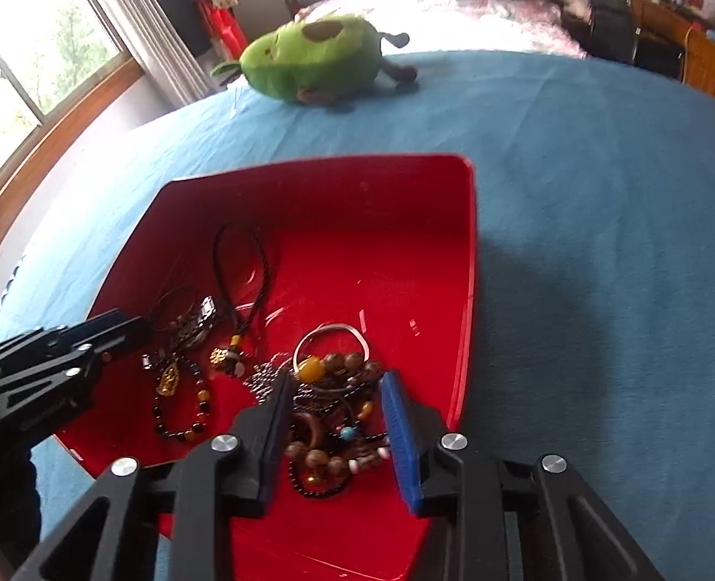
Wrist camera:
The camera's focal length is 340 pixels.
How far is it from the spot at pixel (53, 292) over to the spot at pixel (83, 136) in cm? The vector from the spot at pixel (53, 292) to the spot at pixel (83, 136) has a length of 137 cm.
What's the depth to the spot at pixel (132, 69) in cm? The estimated depth of the spot at pixel (132, 69) from the camera is 128 cm.
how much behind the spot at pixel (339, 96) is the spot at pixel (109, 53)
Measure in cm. How much farther the spot at pixel (109, 53) is than the spot at pixel (339, 96) from the camera: 81 cm.
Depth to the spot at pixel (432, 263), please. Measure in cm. The spot at pixel (432, 263) has a depth from the camera of 22 cm.
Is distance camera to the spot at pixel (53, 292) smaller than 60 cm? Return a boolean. True
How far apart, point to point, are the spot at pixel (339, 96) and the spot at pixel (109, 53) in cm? Straight-line distance, the spot at pixel (339, 96) to the spot at pixel (109, 53): 194 cm.
